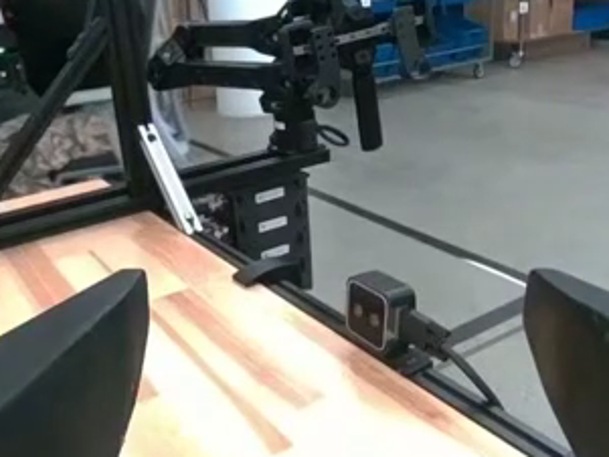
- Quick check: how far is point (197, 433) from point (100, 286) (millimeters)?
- ~385 mm.
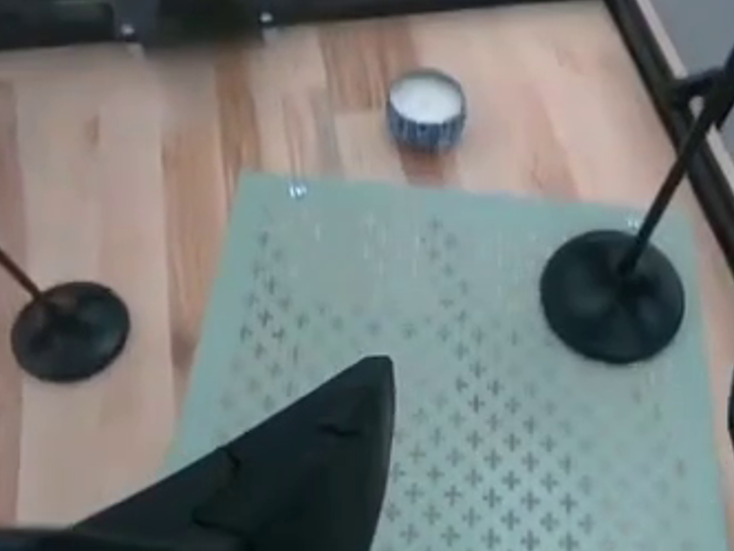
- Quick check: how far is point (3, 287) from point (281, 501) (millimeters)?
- ~509 mm.
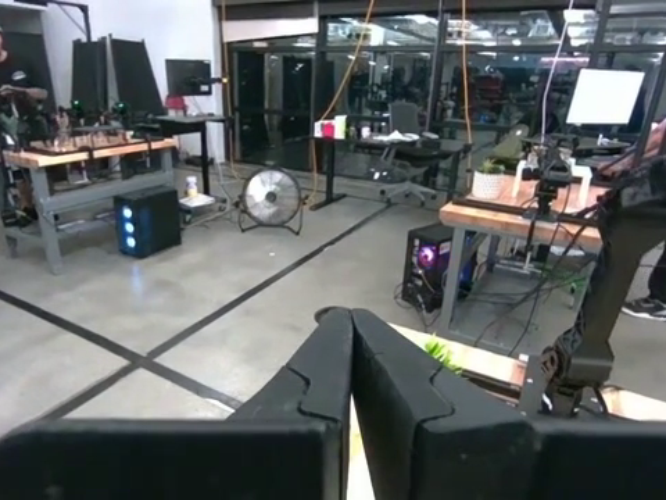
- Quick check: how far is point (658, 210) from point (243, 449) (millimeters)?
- ~634 mm.
